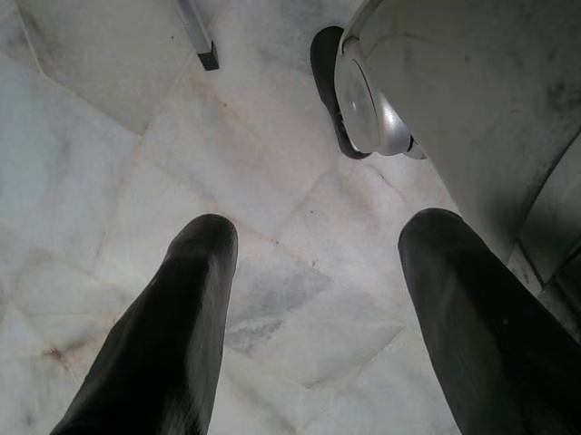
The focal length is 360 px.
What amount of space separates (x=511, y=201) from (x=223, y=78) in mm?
492

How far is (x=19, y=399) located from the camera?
2.598 ft

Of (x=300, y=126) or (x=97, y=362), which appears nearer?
(x=97, y=362)

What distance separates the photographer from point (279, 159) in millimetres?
567

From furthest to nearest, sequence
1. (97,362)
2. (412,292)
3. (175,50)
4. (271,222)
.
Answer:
(271,222) > (175,50) > (412,292) > (97,362)

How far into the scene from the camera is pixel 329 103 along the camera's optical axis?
1.719ft

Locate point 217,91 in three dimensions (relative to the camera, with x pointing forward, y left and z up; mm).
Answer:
(533, 108, 188)

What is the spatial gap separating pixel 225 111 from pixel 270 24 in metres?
0.135

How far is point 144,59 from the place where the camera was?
0.519m

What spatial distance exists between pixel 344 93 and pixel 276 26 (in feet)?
0.736

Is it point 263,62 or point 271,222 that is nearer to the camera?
point 263,62

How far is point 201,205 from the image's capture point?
595 mm

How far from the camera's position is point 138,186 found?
1.931 ft

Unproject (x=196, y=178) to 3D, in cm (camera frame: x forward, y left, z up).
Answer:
(58.0, 15.1, 6.7)

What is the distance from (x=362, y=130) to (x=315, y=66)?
231mm

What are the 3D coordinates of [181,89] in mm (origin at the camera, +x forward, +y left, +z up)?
(532, 162, 192)

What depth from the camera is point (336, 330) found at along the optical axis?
0.680 metres

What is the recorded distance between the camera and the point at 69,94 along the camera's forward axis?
54.2 cm

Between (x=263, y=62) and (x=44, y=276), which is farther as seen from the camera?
(x=44, y=276)

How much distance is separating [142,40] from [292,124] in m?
0.241

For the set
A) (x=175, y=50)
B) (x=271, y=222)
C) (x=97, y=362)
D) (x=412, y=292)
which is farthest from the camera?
(x=271, y=222)

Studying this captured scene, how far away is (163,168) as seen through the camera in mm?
576

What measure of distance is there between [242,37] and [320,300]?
0.444 metres
